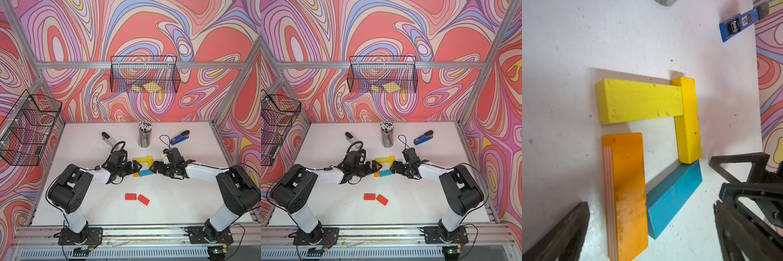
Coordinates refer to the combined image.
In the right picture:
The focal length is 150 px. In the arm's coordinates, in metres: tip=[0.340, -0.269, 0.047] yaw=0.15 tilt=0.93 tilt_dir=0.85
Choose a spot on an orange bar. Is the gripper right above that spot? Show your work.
Orange bar: at (628, 191)
Spot straight below the gripper: (632, 202)
Offset right in the image ≈ -0.004 m
Offset up in the image ≈ 0.008 m
Image right, in the arm's axes = (cos(yaw), sin(yaw)) = (cos(0.15), sin(0.15)) = (0.989, 0.149)
Image up, in the arm's axes = (-sin(yaw), cos(yaw)) = (-0.149, 0.989)
Move = offset right × image right + offset up × image up = -0.004 × (0.989, 0.149) + 0.008 × (-0.149, 0.989) = (-0.005, 0.007) m
New position = tip + move = (0.340, -0.269) + (-0.005, 0.007) = (0.335, -0.262) m
Length of the move = √((-0.005)² + 0.007²) = 0.009 m
Lined up (within 0.02 m)? 0.009 < 0.02, so yes
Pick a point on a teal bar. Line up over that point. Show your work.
Teal bar: at (673, 196)
Spot straight below the gripper: (632, 202)
Offset right in the image ≈ 0.047 m
Offset up in the image ≈ -0.007 m (measured in the arm's xy plane; from this camera angle, the point appears above the landing spot)
Image right, in the arm's axes = (cos(yaw), sin(yaw)) = (cos(0.15), sin(0.15)) = (0.989, 0.149)
Image up, in the arm's axes = (-sin(yaw), cos(yaw)) = (-0.149, 0.989)
Move = offset right × image right + offset up × image up = 0.047 × (0.989, 0.149) + (-0.007) × (-0.149, 0.989) = (0.048, 0.000) m
New position = tip + move = (0.340, -0.269) + (0.048, 0.000) = (0.388, -0.269) m
Length of the move = √(0.048² + 0.000²) = 0.048 m
Already lined up (within 0.02 m)? 0.048 ≥ 0.02, so no
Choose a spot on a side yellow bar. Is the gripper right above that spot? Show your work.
Side yellow bar: at (686, 121)
Spot straight below the gripper: (632, 202)
Offset right in the image ≈ 0.071 m
Offset up in the image ≈ 0.062 m
Image right, in the arm's axes = (cos(yaw), sin(yaw)) = (cos(0.15), sin(0.15)) = (0.989, 0.149)
Image up, in the arm's axes = (-sin(yaw), cos(yaw)) = (-0.149, 0.989)
Move = offset right × image right + offset up × image up = 0.071 × (0.989, 0.149) + 0.062 × (-0.149, 0.989) = (0.061, 0.072) m
New position = tip + move = (0.340, -0.269) + (0.061, 0.072) = (0.401, -0.197) m
Length of the move = √(0.061² + 0.072²) = 0.094 m
Lined up (within 0.02 m)? 0.094 ≥ 0.02, so no
